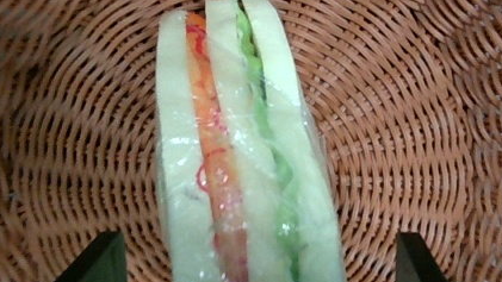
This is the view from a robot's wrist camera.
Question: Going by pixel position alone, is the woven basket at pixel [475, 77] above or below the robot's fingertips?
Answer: above

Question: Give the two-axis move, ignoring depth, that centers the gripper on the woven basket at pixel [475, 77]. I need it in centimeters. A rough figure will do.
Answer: 9 right, 5 up

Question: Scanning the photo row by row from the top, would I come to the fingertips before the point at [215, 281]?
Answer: yes

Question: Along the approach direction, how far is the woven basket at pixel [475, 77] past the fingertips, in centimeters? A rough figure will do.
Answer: 5

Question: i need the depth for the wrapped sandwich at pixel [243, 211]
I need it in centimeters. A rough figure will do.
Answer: 13

